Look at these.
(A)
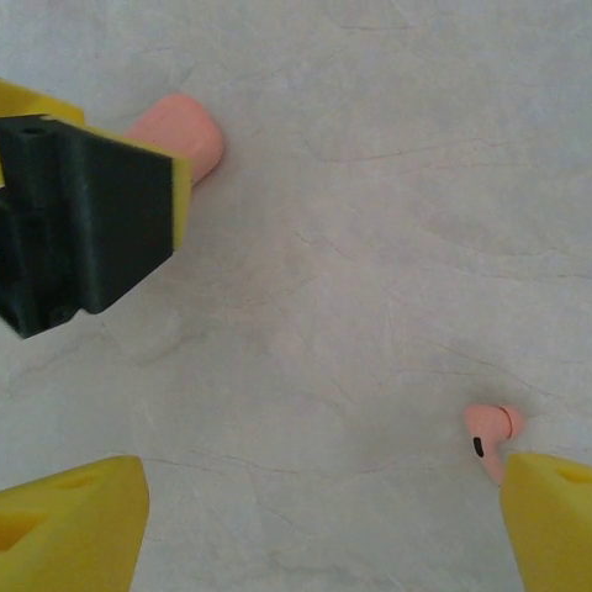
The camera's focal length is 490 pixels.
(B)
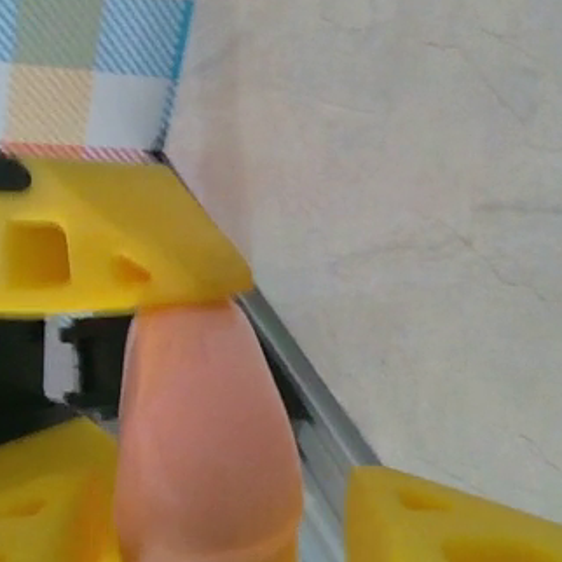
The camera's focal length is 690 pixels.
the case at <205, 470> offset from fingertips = 0.002 metres to the left, 0.015 metres up and 0.009 metres back
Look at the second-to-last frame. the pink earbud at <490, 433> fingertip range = 0.111 metres
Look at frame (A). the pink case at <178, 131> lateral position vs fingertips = 0.068 metres to the left
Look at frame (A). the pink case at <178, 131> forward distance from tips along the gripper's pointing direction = 0.176 metres
